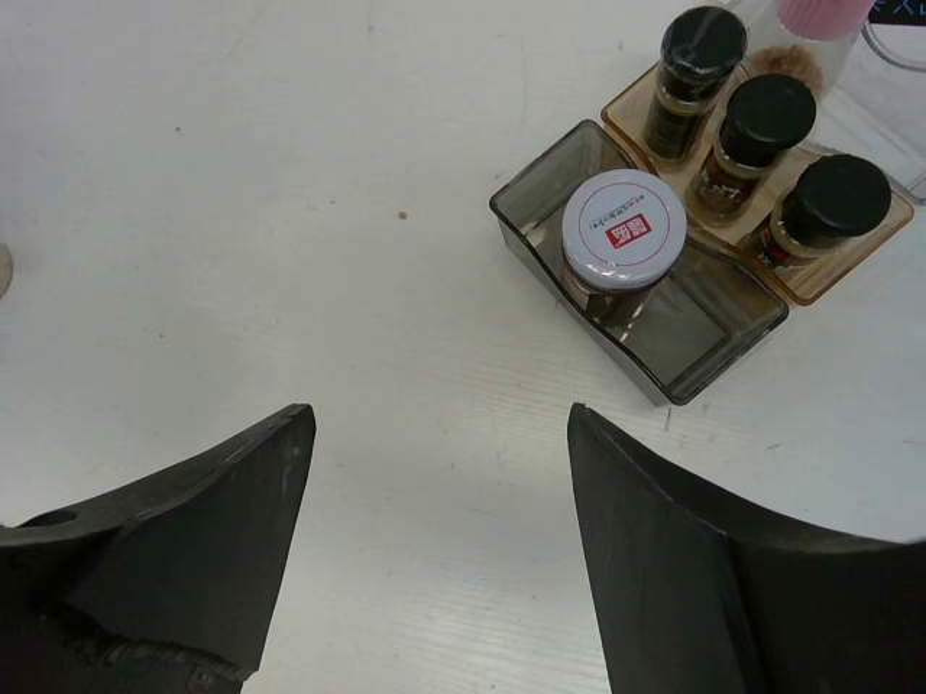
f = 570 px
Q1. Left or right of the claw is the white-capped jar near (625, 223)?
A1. Right, I think.

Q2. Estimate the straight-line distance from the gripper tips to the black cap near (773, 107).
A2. Roughly 24 centimetres.

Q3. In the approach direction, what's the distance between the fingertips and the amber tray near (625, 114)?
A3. 25 centimetres ahead.

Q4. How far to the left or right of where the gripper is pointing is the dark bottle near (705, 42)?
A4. Roughly 13 centimetres to the right.

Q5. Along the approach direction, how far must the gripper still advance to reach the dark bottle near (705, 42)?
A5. Close to 22 centimetres.

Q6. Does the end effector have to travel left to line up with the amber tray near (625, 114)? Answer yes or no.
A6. No.

